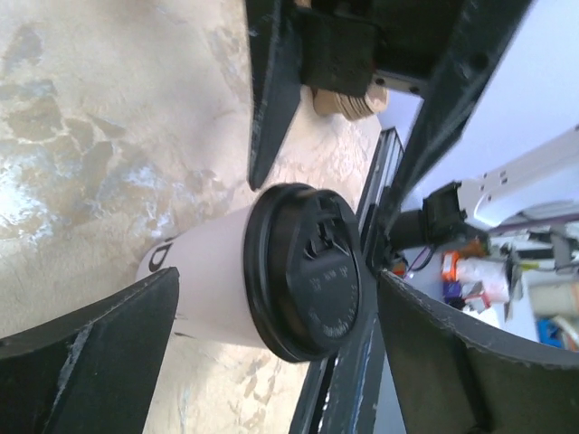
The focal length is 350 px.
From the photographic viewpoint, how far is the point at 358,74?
7.40 inches

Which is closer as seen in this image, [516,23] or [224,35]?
[516,23]

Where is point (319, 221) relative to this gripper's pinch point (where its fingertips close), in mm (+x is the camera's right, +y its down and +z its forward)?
(20, -23, 22)

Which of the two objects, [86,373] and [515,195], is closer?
[86,373]

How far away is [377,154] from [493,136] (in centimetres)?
25.2

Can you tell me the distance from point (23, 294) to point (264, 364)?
0.619 ft

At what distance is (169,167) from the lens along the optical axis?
0.827 feet

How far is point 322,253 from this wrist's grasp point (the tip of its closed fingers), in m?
0.032

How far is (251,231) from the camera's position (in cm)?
14.7

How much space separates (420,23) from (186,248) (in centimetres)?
15.5

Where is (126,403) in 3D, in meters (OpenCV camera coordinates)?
(-0.049, 0.053, 0.101)

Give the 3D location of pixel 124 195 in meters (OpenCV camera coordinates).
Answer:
(-0.106, -0.015, 0.218)

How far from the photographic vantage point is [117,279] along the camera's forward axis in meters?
0.205

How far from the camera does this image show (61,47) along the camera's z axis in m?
0.203

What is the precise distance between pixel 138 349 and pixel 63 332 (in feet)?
0.107

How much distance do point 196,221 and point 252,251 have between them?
0.134 meters

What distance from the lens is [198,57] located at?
0.299 meters

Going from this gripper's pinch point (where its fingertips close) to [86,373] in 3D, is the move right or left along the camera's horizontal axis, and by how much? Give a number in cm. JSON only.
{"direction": "left", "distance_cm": 4.0}

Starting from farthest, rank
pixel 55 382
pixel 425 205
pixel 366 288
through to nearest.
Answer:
1. pixel 425 205
2. pixel 366 288
3. pixel 55 382

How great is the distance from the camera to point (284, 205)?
15.4cm

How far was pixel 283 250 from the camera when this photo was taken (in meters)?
0.143

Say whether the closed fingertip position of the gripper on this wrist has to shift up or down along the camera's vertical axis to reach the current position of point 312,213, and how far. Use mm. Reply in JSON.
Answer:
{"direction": "up", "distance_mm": 27}

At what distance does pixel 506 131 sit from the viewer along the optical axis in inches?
27.56

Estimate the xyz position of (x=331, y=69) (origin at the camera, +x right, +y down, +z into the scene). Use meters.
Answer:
(0.020, -0.082, 0.191)

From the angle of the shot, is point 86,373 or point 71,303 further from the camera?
point 71,303

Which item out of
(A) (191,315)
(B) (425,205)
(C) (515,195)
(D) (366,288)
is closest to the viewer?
(A) (191,315)
